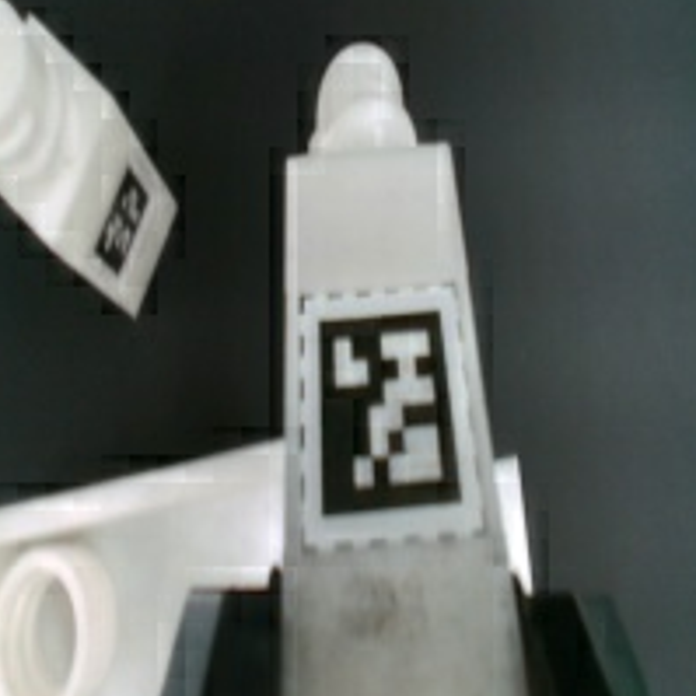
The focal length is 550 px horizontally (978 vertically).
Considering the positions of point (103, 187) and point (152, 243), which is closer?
point (103, 187)

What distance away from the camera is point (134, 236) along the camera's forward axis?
202 millimetres

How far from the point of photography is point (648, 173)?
225 millimetres

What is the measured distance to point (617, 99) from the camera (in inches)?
8.94

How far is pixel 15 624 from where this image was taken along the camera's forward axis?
0.199 m

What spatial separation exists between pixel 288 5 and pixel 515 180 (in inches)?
4.03

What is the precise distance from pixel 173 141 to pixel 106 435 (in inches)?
2.76

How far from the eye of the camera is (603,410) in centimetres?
21.7

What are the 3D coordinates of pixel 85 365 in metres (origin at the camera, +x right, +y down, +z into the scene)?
(-0.102, 0.004, 0.217)

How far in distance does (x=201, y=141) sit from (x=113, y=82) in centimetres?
3.9

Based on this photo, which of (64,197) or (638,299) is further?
(638,299)

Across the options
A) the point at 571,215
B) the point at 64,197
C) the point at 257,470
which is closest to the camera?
the point at 64,197

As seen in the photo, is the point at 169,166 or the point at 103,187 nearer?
the point at 103,187

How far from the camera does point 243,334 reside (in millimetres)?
217

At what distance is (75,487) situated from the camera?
0.214 m

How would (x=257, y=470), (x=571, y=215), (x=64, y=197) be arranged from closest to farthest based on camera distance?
(x=64, y=197) → (x=257, y=470) → (x=571, y=215)

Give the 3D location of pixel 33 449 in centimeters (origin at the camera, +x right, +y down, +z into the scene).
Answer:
(-12.0, 2.2, 21.5)

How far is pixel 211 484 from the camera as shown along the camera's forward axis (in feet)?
0.673

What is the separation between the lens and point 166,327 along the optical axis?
0.714 feet

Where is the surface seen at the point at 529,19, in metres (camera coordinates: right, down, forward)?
(0.076, -0.077, 0.230)

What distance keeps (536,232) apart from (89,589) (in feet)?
0.604

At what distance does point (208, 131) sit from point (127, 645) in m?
0.116

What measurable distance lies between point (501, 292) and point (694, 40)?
0.340 feet
